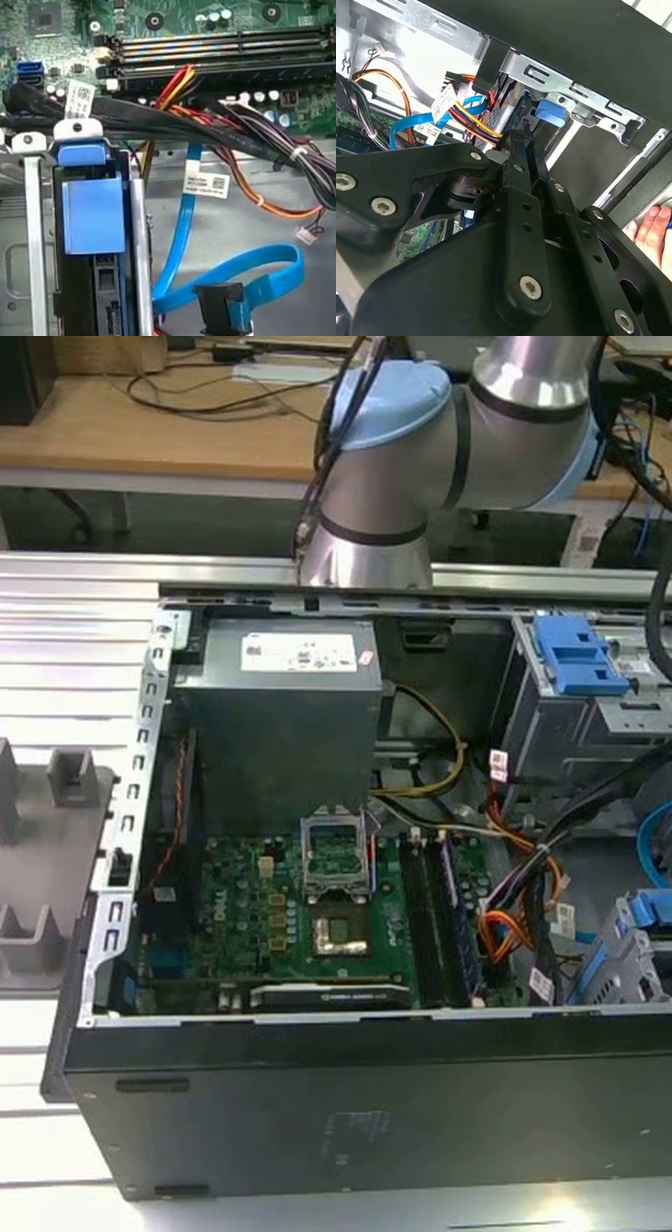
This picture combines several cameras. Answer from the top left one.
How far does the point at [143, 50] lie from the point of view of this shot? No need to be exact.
0.31 meters
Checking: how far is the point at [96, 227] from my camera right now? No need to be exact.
0.17 meters
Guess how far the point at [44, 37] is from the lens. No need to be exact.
0.32 meters
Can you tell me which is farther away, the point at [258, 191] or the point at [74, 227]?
the point at [258, 191]
